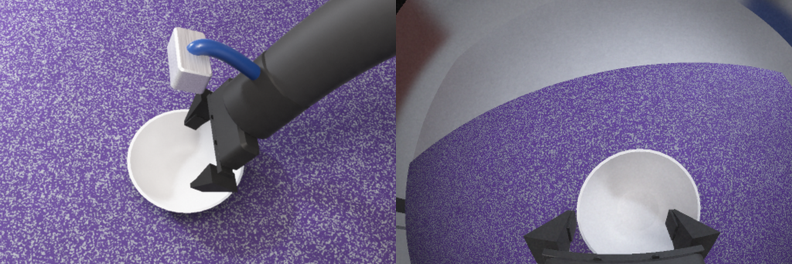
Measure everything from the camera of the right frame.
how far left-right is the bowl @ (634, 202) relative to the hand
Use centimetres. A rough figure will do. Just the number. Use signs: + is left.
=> -2
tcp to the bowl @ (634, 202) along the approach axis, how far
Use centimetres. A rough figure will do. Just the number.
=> 7
